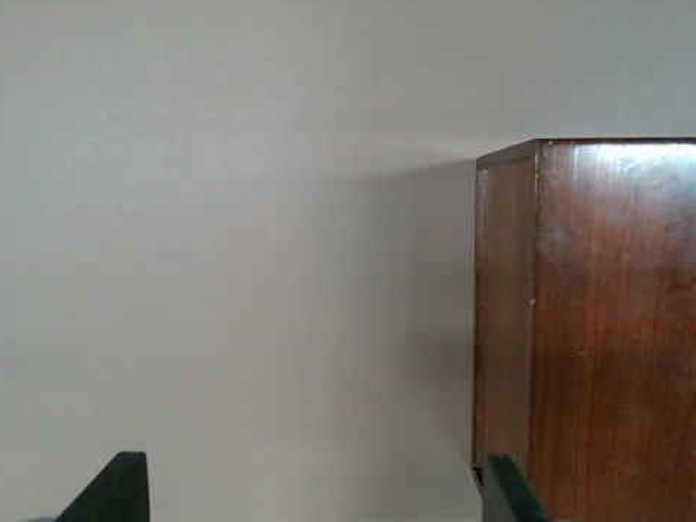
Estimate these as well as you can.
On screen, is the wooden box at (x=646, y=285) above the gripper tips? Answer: Yes.
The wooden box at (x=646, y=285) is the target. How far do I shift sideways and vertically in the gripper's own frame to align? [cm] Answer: You'd move 21.7 cm right and 3.0 cm up.
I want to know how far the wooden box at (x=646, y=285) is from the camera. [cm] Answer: I'd say 39.9 cm.
